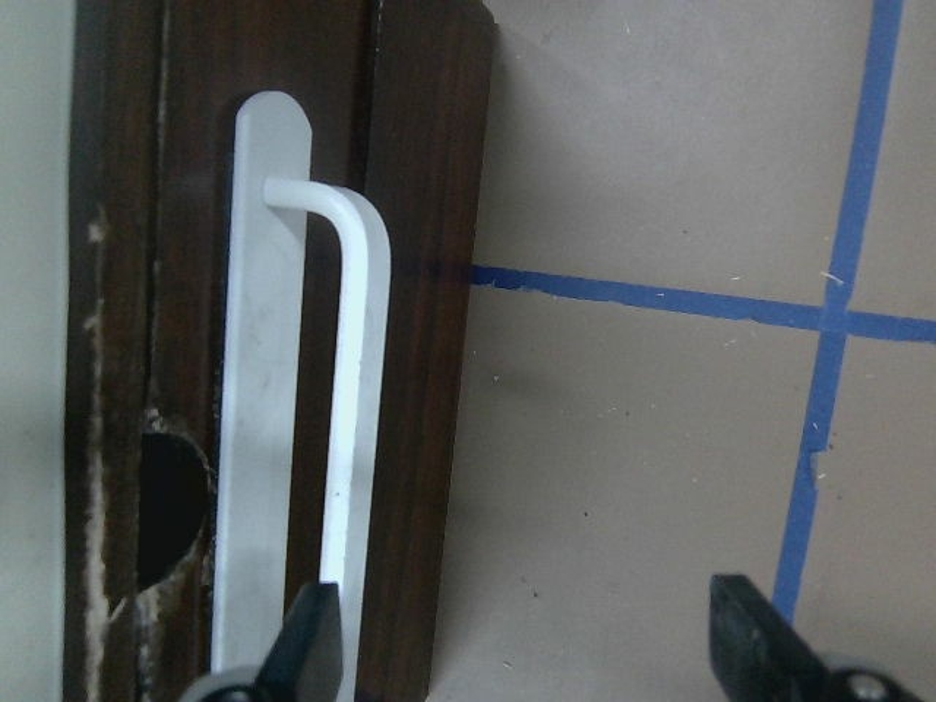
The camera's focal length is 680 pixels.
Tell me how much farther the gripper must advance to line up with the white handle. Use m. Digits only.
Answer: 0.017
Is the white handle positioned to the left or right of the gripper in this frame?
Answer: left
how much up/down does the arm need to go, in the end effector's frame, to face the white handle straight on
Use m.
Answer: up: 0.096
